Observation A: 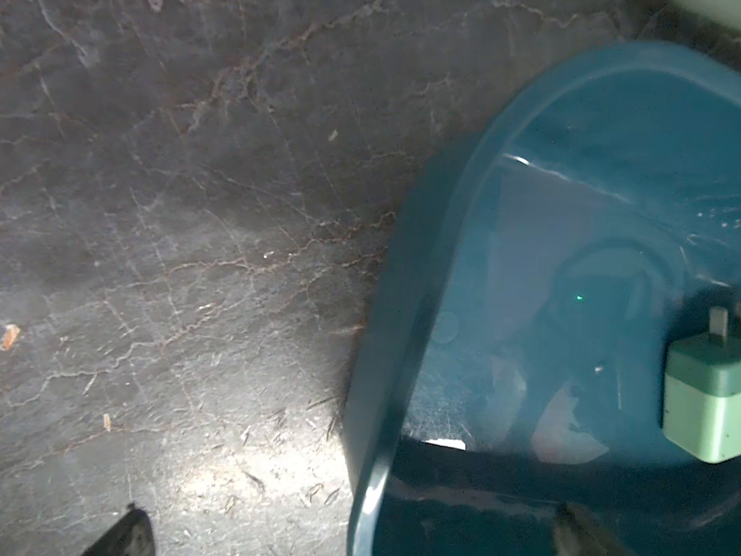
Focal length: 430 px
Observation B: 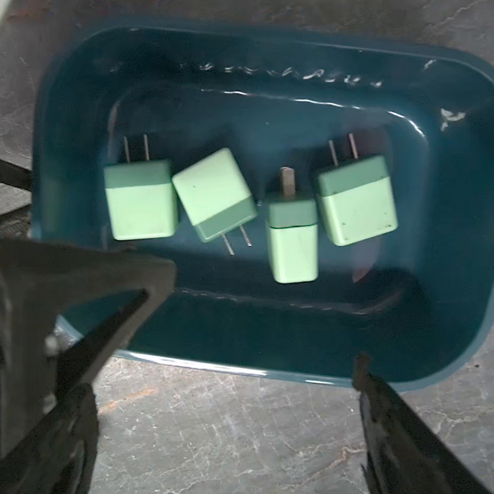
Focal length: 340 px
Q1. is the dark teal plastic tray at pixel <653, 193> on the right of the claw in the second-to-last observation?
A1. yes

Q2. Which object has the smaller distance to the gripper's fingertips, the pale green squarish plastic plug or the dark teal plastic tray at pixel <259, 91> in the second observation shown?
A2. pale green squarish plastic plug

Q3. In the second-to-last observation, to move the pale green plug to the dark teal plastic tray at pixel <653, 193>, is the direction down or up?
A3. up

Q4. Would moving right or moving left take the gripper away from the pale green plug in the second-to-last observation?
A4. left

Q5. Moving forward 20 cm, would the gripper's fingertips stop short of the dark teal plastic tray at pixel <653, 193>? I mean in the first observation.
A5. no

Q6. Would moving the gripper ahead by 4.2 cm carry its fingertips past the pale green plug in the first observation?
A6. no

